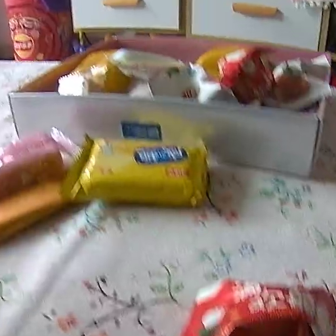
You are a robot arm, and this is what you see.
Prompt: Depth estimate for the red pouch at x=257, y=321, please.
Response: about 5.7 in

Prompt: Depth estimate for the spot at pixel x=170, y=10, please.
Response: about 46.4 in

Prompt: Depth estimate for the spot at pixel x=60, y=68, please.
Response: about 15.9 in

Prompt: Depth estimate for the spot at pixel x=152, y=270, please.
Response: about 8.3 in

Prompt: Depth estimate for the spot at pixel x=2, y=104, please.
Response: about 18.1 in

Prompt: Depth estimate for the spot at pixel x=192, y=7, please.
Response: about 45.2 in

